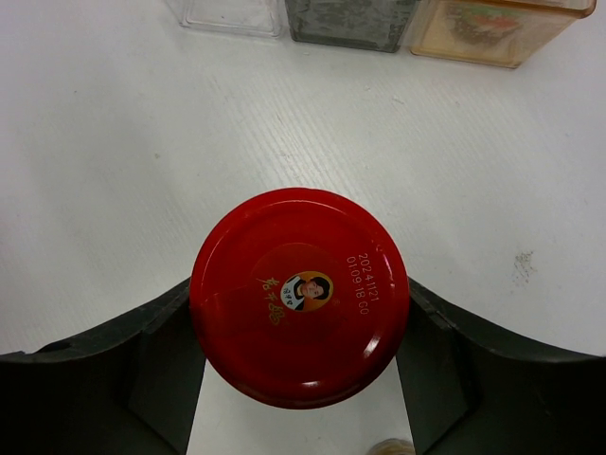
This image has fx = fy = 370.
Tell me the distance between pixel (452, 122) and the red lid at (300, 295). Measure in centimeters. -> 19.0
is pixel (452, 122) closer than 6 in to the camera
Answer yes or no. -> no
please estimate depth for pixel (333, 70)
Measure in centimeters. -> 24.9
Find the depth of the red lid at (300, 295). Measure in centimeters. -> 10.8
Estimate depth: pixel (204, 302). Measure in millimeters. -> 108
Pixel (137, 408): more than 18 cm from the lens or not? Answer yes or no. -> no
